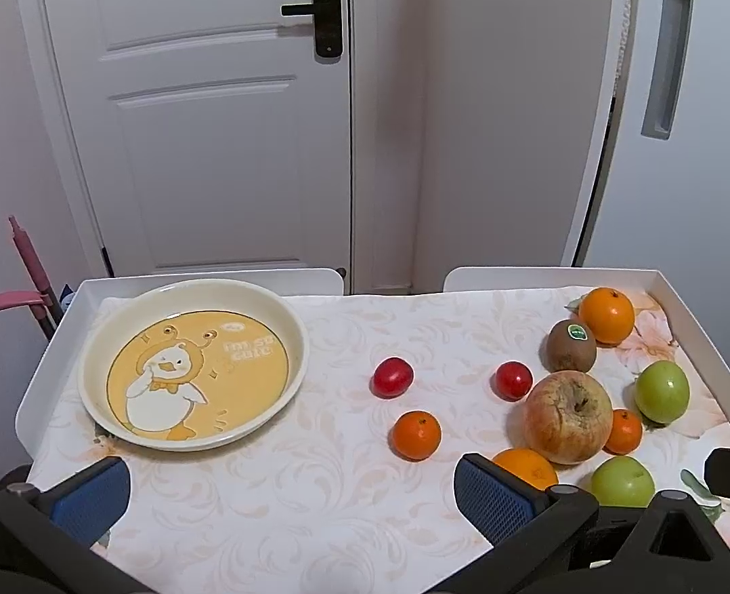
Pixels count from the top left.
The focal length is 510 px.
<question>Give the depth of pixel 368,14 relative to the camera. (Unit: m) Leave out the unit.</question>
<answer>1.100</answer>
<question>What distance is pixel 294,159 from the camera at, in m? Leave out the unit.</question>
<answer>1.325</answer>
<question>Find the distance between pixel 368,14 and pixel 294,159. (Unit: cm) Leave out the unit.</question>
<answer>44.4</answer>
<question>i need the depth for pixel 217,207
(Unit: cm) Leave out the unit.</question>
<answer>138.4</answer>
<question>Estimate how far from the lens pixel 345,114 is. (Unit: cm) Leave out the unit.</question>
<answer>125.9</answer>
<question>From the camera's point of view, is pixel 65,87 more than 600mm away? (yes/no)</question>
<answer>yes</answer>
